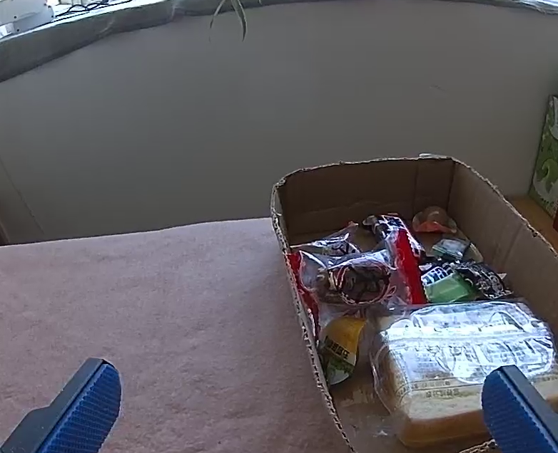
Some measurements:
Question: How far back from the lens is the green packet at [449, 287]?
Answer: 11 inches

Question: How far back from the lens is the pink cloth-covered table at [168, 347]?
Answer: 12 inches

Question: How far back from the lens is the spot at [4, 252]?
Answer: 16 inches

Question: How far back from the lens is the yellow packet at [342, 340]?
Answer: 10 inches

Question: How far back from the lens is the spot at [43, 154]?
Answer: 30 inches

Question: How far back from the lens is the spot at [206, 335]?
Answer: 12 inches

